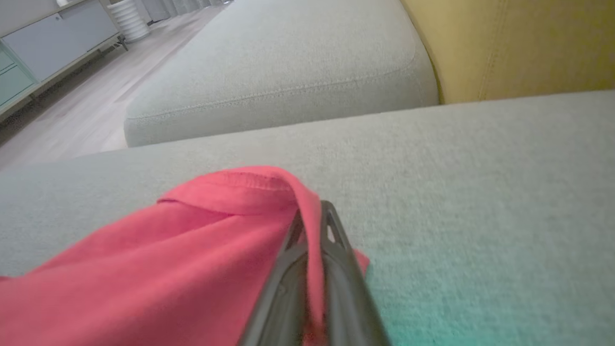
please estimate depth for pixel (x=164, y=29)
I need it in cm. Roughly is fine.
288 centimetres
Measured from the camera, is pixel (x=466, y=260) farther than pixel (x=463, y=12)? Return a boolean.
false
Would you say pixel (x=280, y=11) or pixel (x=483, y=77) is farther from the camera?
pixel (x=280, y=11)
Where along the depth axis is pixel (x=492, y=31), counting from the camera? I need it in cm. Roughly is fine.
28 centimetres
